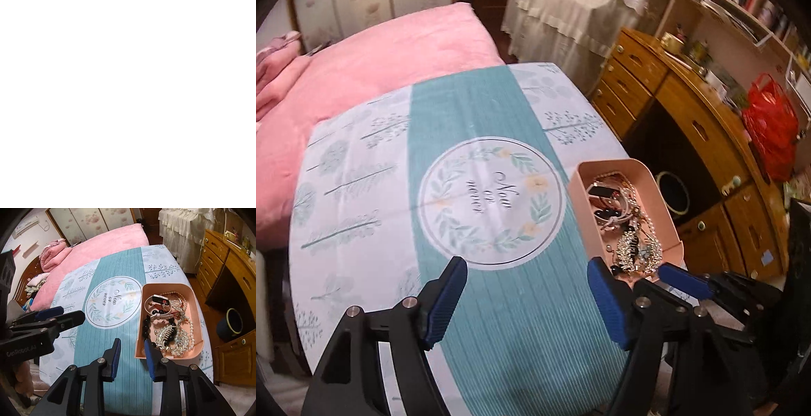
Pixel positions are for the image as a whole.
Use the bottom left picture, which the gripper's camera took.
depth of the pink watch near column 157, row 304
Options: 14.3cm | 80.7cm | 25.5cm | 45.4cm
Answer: 25.5cm
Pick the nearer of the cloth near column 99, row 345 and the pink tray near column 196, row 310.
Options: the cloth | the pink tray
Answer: the pink tray
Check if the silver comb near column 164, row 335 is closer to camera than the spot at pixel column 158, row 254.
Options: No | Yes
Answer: Yes
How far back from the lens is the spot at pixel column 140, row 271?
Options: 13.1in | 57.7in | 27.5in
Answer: 13.1in
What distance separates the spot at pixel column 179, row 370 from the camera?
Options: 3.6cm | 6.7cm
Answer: 6.7cm
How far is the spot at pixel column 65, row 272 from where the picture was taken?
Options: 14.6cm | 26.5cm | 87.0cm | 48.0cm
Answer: 87.0cm
